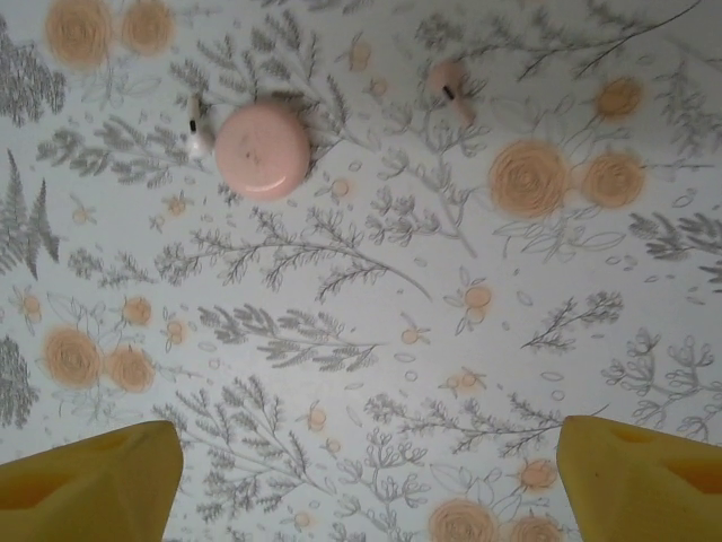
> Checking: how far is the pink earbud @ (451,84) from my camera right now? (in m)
0.221 m.
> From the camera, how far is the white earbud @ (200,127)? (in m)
0.234 m.
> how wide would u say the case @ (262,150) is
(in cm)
5.0 cm.
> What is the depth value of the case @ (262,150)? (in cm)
21.9 cm.
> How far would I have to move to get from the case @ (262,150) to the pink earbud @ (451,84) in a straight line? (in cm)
10.1 cm.
